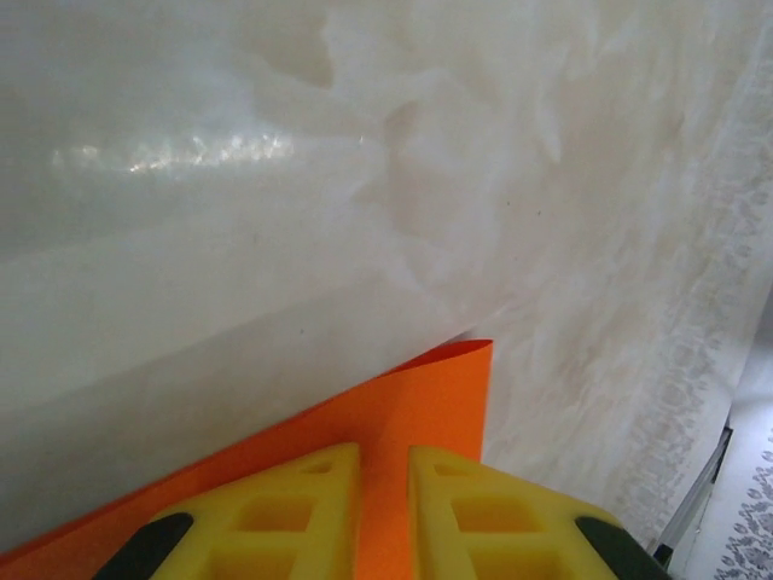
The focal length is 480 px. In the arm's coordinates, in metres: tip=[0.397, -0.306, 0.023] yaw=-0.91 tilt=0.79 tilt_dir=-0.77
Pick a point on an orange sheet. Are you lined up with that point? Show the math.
Orange sheet: at (428, 401)
Spot straight below the gripper: (371, 460)
Gap right in the image ≈ 0.016 m
Gap up in the image ≈ 0.007 m
Image right, in the arm's axes = (cos(yaw), sin(yaw)) = (cos(-0.91), sin(-0.91)) = (0.614, -0.790)
Image up, in the arm's axes = (-sin(yaw), cos(yaw)) = (0.790, 0.614)
Move = gap right × image right + gap up × image up = 0.016 × (0.614, -0.790) + 0.007 × (0.790, 0.614) = (0.015, -0.008) m
New position = tip + move = (0.397, -0.306) + (0.015, -0.008) = (0.412, -0.314) m
Distance to move = √(0.015² + (-0.008)²) = 0.017 m
Lined up (within 0.02 m)? 0.017 < 0.02, so yes
